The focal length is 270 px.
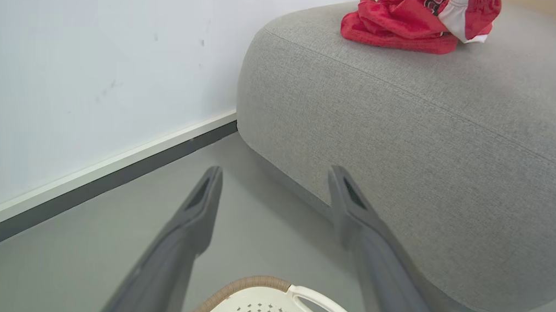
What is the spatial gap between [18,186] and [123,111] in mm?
205

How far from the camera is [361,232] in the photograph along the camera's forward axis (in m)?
0.085

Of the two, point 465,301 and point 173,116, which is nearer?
point 465,301

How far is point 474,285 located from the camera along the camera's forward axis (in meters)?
0.328

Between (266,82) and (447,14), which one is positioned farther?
(266,82)

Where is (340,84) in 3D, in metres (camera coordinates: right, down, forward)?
(0.086, -0.098, 0.364)

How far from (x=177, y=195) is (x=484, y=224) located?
510 millimetres

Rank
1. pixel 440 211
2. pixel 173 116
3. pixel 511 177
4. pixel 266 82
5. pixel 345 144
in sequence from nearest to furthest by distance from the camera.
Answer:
pixel 511 177, pixel 440 211, pixel 345 144, pixel 266 82, pixel 173 116

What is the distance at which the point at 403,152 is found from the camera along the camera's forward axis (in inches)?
12.90

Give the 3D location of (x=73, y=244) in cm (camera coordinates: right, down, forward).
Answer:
(-35.2, 15.3, 43.5)

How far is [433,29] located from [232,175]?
0.459 metres

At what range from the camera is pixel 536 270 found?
27.6 cm

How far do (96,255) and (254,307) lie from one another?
0.303m

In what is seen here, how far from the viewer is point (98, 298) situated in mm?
381

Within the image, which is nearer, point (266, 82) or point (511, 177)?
point (511, 177)

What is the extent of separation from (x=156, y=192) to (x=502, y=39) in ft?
2.228

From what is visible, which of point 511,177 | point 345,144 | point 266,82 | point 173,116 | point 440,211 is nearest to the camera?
point 511,177

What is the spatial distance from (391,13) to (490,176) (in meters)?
0.226

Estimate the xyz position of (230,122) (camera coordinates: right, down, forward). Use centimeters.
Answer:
(-12.0, -8.8, 68.3)

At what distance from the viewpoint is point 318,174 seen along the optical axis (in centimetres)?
43.1

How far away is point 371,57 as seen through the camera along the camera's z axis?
35.7 centimetres

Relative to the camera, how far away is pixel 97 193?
1.682 ft

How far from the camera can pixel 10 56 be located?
32.7cm
